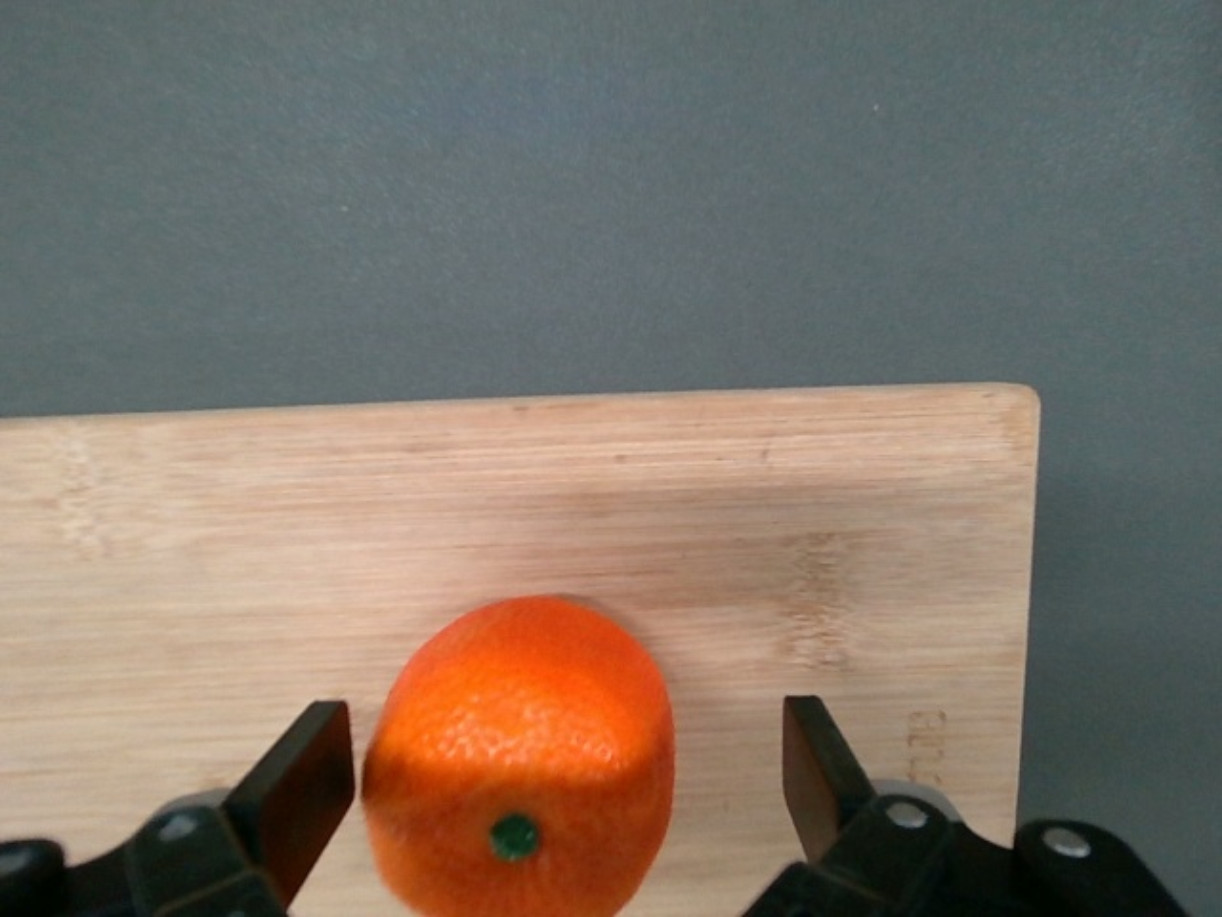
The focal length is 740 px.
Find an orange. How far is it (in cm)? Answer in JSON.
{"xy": [522, 755], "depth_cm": 13.8}
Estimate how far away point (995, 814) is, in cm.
20.2
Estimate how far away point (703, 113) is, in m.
0.18
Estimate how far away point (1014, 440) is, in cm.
18.4
